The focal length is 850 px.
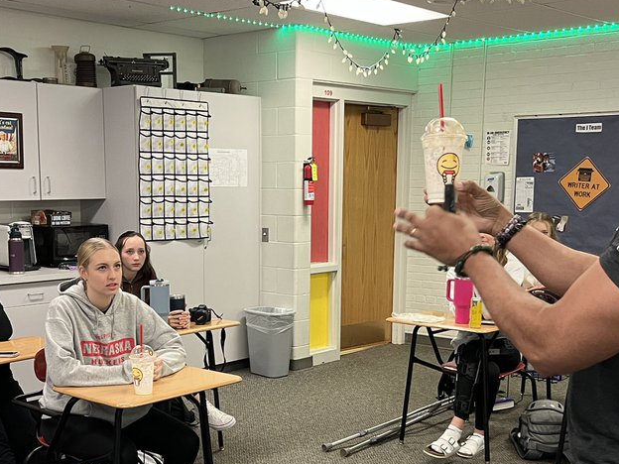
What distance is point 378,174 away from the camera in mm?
7868

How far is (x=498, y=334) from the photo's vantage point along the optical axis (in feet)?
15.7

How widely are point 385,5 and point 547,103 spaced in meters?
2.04

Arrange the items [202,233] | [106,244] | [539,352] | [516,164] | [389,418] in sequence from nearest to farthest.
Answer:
[539,352] < [106,244] < [389,418] < [202,233] < [516,164]

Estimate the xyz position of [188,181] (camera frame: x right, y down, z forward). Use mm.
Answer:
(-882, -361, 6238)

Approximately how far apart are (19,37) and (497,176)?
4.16 metres

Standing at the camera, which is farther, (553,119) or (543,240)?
(553,119)

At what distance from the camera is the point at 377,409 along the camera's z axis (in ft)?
18.4

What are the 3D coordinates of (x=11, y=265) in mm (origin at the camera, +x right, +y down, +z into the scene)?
(-2016, 222, 5660)

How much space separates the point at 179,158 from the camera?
6.16 m

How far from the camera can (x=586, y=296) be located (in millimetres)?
1206

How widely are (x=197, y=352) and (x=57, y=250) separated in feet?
4.16

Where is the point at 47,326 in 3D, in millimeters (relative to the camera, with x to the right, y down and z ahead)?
(-1026, 369, 3259)

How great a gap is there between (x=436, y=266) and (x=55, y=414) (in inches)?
200

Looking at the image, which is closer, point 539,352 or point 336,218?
point 539,352

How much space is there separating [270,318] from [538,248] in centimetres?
520

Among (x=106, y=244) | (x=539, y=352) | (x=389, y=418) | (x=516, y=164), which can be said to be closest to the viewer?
(x=539, y=352)

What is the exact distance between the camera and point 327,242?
287 inches

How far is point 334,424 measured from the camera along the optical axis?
17.2ft

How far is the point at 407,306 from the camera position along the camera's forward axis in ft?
26.7

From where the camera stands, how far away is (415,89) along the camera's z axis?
7.98 m

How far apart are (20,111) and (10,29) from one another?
2.18 ft

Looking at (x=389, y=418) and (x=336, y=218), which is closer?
(x=389, y=418)
